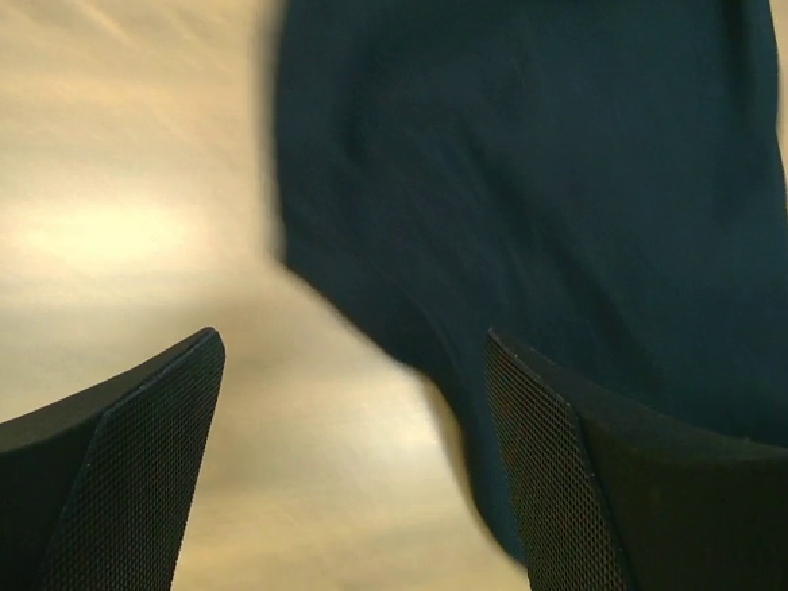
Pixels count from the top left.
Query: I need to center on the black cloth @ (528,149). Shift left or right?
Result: I'd say right.
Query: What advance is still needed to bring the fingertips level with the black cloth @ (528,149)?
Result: Looks like 0.159 metres.
